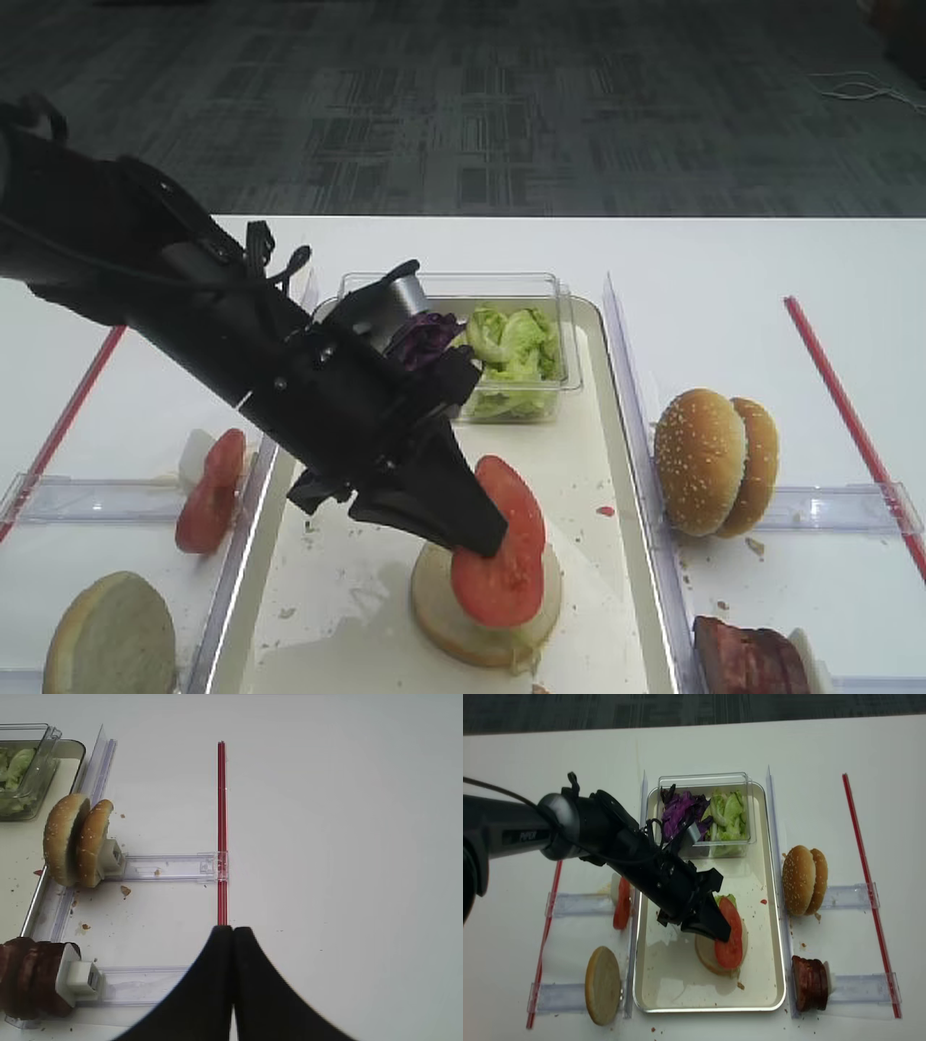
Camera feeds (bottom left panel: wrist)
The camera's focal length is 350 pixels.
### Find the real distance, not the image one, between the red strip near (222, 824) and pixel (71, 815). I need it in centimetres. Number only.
15.7

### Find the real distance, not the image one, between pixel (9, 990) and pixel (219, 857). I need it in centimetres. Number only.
20.4

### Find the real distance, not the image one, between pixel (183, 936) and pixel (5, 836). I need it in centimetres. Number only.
22.5

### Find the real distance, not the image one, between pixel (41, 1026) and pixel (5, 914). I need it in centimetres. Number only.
11.3

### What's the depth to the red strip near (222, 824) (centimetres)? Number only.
39.1

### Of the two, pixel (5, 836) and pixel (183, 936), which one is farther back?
pixel (5, 836)

